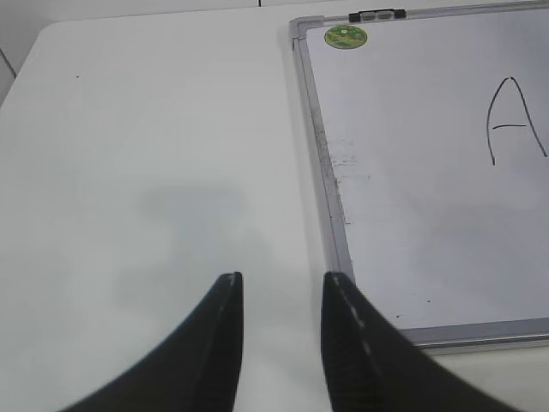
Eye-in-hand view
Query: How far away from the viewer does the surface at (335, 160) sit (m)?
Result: The surface at (335, 160) lies at roughly 0.410m from the camera.
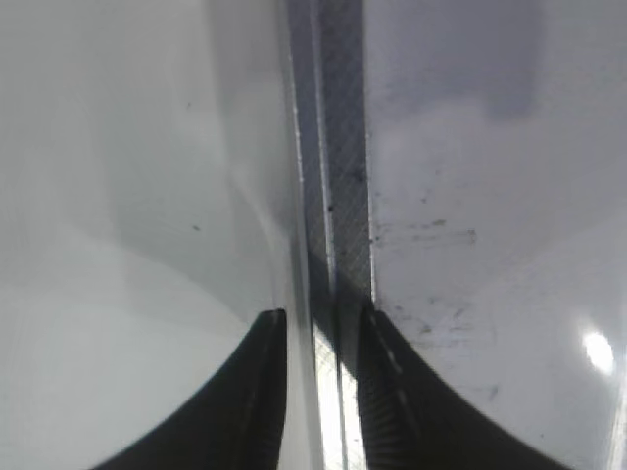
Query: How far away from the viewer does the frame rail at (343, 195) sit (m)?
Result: The frame rail at (343, 195) lies at roughly 0.114m from the camera.
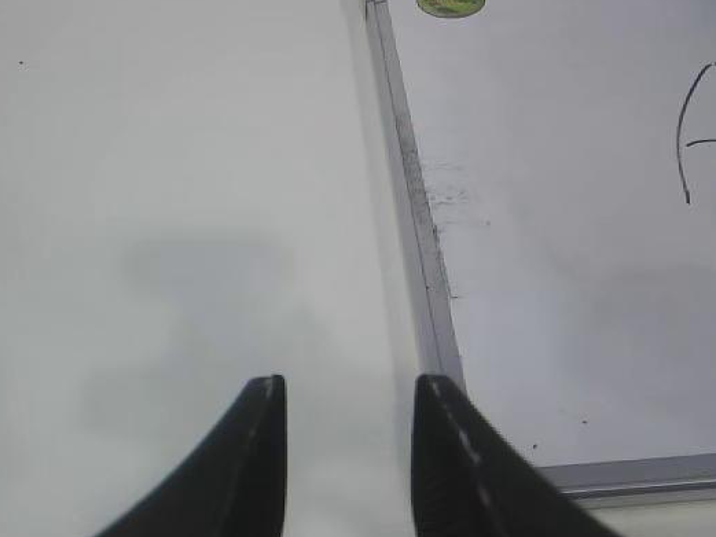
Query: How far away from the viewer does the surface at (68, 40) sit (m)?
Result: The surface at (68, 40) lies at roughly 0.519m from the camera.
